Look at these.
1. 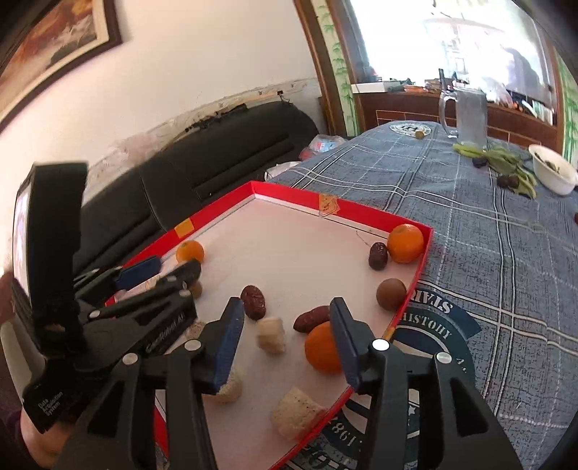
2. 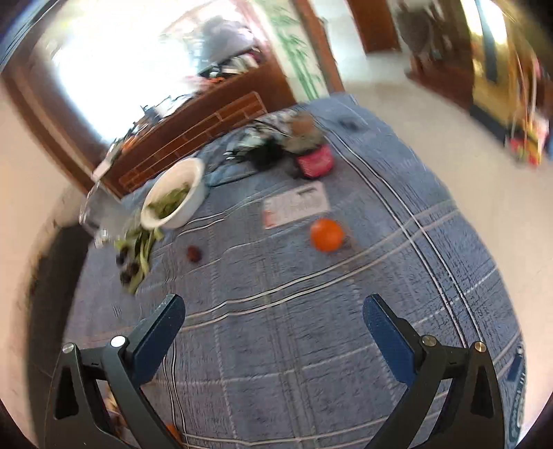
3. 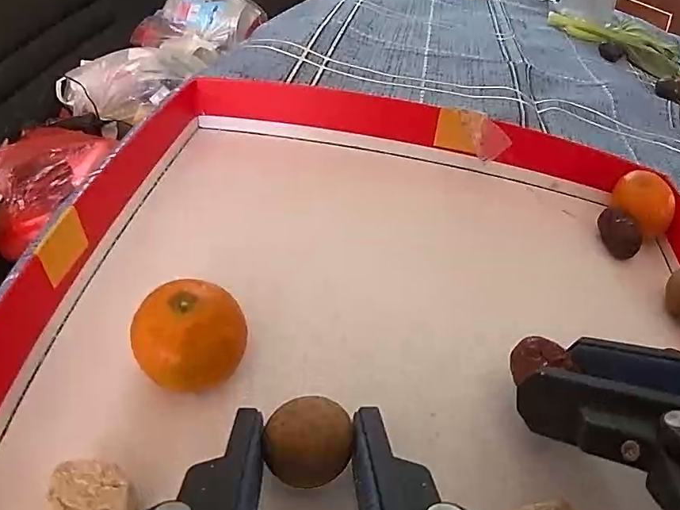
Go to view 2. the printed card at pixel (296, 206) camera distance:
0.269 m
